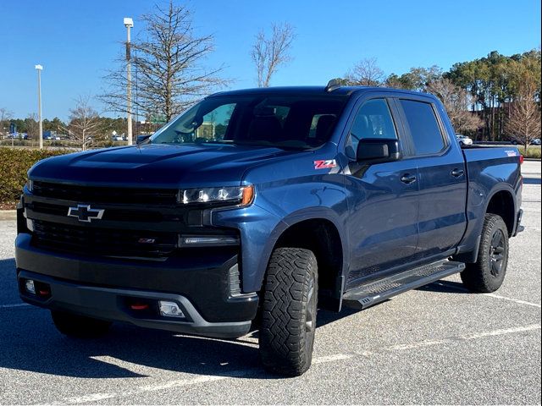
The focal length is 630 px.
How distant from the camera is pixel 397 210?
491cm

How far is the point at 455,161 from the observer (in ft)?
19.1

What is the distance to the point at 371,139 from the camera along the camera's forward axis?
4.55m

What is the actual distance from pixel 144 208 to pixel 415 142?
2.79 m

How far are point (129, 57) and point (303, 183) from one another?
1395 centimetres

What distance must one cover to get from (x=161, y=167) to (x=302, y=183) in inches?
36.0

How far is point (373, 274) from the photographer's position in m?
4.88

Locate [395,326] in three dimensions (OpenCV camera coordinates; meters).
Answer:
(1.06, 1.05, 5.34)

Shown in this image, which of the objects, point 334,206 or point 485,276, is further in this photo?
point 485,276

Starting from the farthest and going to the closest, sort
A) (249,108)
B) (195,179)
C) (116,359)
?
(249,108) → (116,359) → (195,179)

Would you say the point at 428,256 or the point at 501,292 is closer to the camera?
the point at 428,256

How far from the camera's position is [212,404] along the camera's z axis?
3619mm

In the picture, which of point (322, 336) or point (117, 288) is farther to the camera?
point (322, 336)

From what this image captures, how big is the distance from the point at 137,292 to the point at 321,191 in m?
1.36

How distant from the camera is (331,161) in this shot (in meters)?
4.33

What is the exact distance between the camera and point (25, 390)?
3.79 m

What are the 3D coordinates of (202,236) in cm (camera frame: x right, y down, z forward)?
(-39, 19, 357)

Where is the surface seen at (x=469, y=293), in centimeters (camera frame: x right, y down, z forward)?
(210, 96, 663)

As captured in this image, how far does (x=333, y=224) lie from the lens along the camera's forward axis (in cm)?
423

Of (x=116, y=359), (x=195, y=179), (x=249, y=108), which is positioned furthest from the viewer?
(x=249, y=108)

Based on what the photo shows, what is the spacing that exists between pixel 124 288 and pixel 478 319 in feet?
11.1

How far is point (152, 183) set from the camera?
3.60 m

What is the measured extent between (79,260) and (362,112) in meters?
2.47
